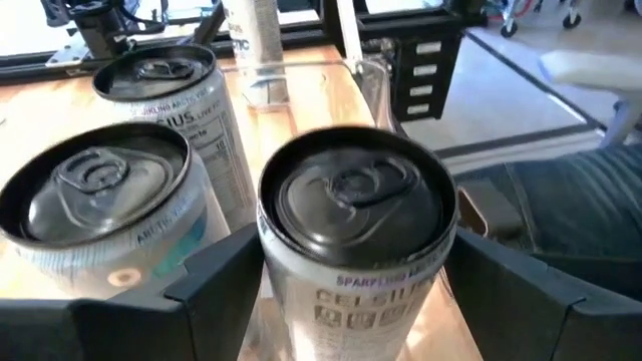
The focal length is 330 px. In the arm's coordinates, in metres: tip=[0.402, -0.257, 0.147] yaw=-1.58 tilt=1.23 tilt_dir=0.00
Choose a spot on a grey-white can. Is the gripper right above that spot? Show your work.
Grey-white can: at (110, 200)
Going straight down, the gripper lands at: (354, 240)
Offset right in the image ≈ -0.067 m
Offset up in the image ≈ -0.008 m, ignoring height (the point only appears above the landing spot because of the viewpoint)
Image right, in the arm's axes = (cos(yaw), sin(yaw)) = (cos(-1.58), sin(-1.58)) = (-0.009, -1.000)
Image up, in the arm's axes = (-sin(yaw), cos(yaw)) = (1.000, -0.009)
Move = offset right × image right + offset up × image up = -0.067 × (-0.009, -1.000) + (-0.008) × (1.000, -0.009) = (-0.007, 0.067) m
Goal = tip + move = (0.402, -0.257) + (-0.007, 0.067) = (0.395, -0.190) m
Length of the move = √((-0.007)² + 0.067²) = 0.067 m
Lined up (within 0.02 m)? 0.067 ≥ 0.02, so no
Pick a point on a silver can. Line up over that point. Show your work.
Silver can: at (357, 199)
Going straight down, the gripper lands at: (354, 240)
Offset right in the image ≈ 0.000 m
Offset up in the image ≈ -0.008 m, ignoring height (the point only appears above the landing spot because of the viewpoint)
Image right, in the arm's axes = (cos(yaw), sin(yaw)) = (cos(-1.58), sin(-1.58)) = (-0.009, -1.000)
Image up, in the arm's axes = (-sin(yaw), cos(yaw)) = (1.000, -0.009)
Move = offset right × image right + offset up × image up = 0.000 × (-0.009, -1.000) + (-0.008) × (1.000, -0.009) = (-0.008, 0.000) m
Goal = tip + move = (0.402, -0.257) + (-0.008, 0.000) = (0.394, -0.257) m
Length of the move = √((-0.008)² + 0.000²) = 0.008 m
Lined up already (within 0.02 m)? 0.008 < 0.02, so yes
